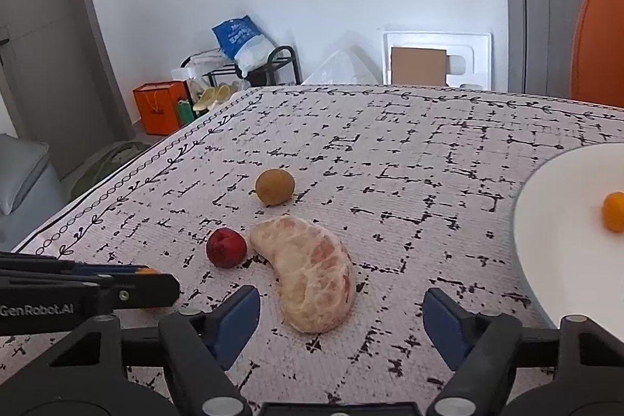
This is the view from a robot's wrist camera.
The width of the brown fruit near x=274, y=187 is 2.8cm.
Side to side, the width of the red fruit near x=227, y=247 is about 2.4cm.
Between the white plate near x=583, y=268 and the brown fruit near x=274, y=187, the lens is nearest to the white plate.
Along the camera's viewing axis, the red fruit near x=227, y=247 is 22.7cm out.
